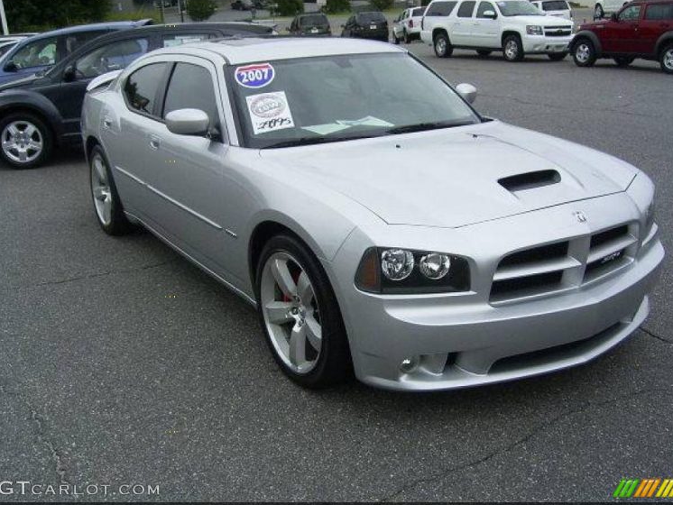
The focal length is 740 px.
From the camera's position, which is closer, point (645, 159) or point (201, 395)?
point (201, 395)

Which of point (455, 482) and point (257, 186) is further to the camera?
point (257, 186)

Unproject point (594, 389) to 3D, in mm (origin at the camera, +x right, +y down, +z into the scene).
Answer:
(1220, 645, 3461)

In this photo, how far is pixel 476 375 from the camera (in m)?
3.08

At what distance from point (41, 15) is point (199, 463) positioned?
3971 cm

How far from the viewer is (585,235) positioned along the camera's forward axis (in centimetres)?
313

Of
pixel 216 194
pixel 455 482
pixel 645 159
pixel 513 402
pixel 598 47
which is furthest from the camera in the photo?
pixel 598 47

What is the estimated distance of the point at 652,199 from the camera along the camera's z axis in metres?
3.72

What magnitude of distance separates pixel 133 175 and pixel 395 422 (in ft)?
9.94

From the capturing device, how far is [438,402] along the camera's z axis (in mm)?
3406

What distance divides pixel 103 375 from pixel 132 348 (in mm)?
340

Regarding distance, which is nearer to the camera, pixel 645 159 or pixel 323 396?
pixel 323 396

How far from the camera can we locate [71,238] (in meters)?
6.41

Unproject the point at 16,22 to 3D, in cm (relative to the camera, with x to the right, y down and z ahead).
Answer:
(-1583, -1137, 3661)

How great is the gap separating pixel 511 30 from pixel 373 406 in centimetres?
2032

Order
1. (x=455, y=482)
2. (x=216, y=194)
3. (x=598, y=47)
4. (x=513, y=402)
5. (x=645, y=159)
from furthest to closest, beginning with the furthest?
(x=598, y=47)
(x=645, y=159)
(x=216, y=194)
(x=513, y=402)
(x=455, y=482)

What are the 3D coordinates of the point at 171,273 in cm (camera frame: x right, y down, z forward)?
(-120, 16, 540)

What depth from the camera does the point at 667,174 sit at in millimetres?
7601

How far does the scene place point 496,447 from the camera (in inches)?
121

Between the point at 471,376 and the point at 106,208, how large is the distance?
4154mm

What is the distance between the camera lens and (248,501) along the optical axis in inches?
111

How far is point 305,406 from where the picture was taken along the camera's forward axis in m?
3.46

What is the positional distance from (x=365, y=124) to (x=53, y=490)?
249 cm
